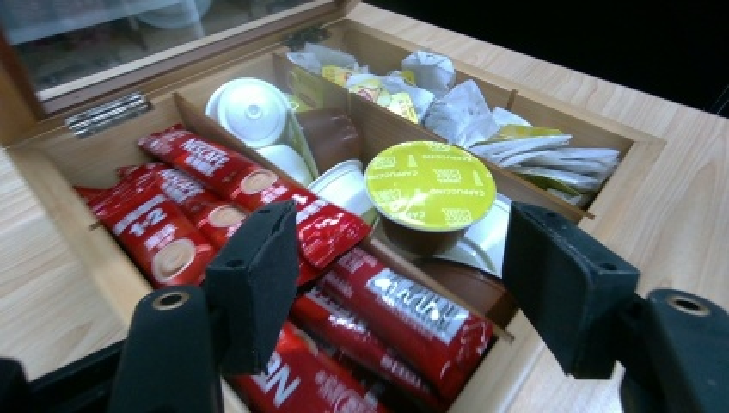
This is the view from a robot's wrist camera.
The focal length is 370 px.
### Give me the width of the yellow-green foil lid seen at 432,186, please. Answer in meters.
0.051 meters.

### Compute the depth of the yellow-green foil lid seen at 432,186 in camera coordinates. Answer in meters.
0.148 meters.

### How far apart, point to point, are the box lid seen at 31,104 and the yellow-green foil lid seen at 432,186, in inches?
6.6 inches.

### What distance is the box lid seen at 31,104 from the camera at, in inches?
6.0 inches.

